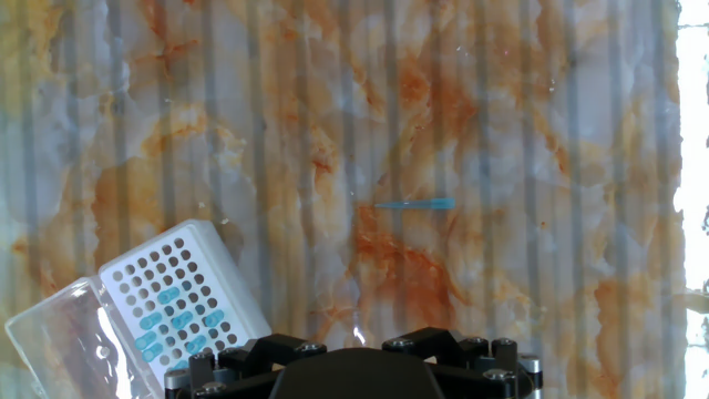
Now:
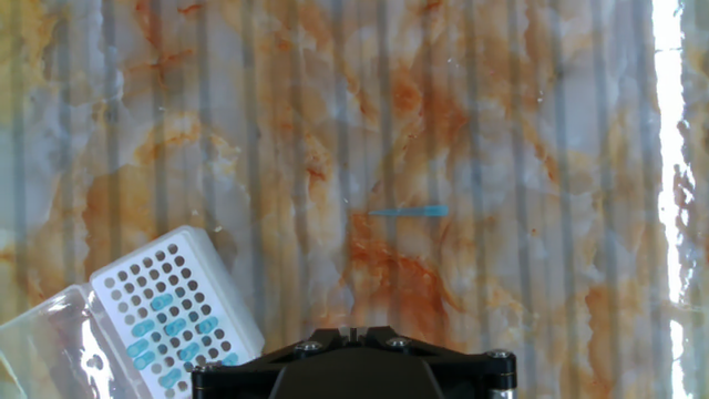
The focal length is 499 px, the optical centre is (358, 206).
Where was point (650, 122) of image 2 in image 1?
[667, 111]
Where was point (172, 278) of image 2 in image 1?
[178, 272]
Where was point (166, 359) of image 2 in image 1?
[174, 351]
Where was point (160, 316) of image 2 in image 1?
[167, 309]
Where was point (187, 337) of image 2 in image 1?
[194, 330]
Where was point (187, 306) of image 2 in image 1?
[194, 299]
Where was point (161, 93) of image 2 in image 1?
[167, 85]
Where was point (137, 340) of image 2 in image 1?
[146, 333]
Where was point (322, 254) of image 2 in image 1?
[329, 246]
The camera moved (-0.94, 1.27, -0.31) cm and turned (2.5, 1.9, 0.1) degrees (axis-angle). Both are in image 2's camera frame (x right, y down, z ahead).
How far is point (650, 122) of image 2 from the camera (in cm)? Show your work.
Match in image 1: (667, 111)
Lens distortion: small
Corrected for the turn = (667, 111) rotated by (-2.5, -1.9, -0.1) degrees = (642, 135)
Disparity in y = 135 - 122 = 13 px
Pixels from centre = 135 - 206 = -71 px
Depth = (focal length * move down - pixels from centre * move ahead) / disparity = (499 * 1.27 - (-71) * (-0.31)) / 13 = (633.73 - 22.01) / 13 = 611.72 / 13 = 47.1 cm
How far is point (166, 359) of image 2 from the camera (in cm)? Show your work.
Match in image 1: (174, 351)
Lens distortion: small
Corrected for the turn = (174, 351) rotated by (-2.5, -1.9, -0.1) degrees = (153, 377)
Disparity in y = 377 - 359 = 18 px
Pixels from centre = 377 - 206 = 171 px
Depth = (focal length * move down - pixels from centre * move ahead) / disparity = (499 * 1.27 - 171 * (-0.31)) / 18 = (633.73 - (-53.01)) / 18 = 686.74 / 18 = 38.2 cm
